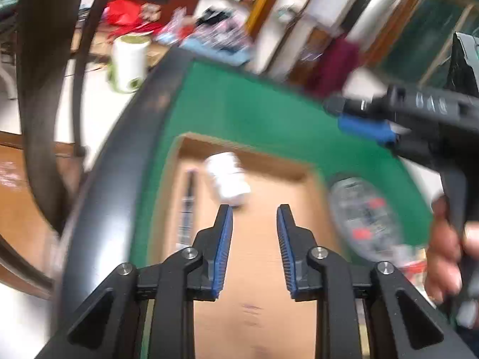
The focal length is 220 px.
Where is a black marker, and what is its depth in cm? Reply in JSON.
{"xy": [189, 198], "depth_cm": 23.8}
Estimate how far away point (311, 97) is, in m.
0.718
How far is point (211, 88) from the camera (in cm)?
46.4
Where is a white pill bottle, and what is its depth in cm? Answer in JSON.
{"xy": [227, 177], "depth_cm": 25.5}
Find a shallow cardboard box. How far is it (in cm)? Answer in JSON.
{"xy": [255, 287], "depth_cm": 20.4}
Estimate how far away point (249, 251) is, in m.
0.235
